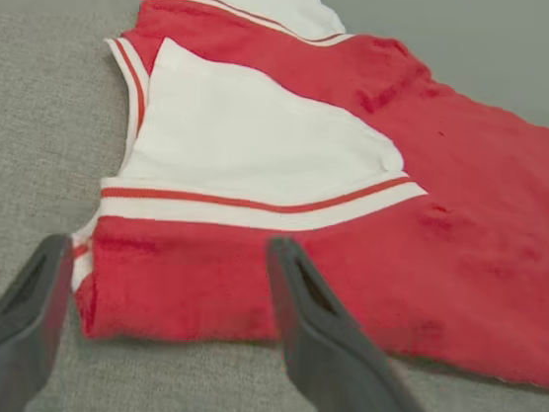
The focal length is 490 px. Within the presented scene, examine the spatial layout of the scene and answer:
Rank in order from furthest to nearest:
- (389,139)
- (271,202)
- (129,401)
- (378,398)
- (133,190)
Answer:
(389,139) > (271,202) > (133,190) > (129,401) > (378,398)

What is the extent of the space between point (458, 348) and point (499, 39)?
71.7cm

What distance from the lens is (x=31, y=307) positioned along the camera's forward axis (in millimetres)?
76

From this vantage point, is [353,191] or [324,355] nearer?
[324,355]

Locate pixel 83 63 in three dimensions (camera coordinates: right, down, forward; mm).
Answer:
(-96, -74, 234)

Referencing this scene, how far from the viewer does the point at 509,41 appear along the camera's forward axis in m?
0.813

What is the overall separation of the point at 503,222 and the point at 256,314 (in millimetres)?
175

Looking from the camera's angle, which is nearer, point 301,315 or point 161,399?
point 301,315

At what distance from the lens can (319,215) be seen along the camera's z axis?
0.215 meters

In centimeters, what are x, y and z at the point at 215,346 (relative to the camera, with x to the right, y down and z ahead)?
(-2.1, 5.0, 17.1)

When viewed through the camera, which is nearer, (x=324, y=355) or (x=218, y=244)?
(x=324, y=355)

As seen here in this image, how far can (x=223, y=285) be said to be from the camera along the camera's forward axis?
0.174m

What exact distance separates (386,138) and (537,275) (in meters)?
0.099

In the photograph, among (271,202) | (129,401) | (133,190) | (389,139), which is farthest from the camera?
(389,139)

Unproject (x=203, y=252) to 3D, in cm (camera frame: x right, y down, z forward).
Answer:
(-2.5, 1.7, 17.3)

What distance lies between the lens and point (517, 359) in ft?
0.740

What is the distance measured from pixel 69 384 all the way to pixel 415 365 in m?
0.138

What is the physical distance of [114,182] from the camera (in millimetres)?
168

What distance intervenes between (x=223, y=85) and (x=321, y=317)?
7.37 inches

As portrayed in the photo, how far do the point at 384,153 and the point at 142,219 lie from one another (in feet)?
0.499

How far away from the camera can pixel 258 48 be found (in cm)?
29.9

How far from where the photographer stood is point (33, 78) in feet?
0.690

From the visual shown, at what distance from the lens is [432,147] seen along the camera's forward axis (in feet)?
1.061
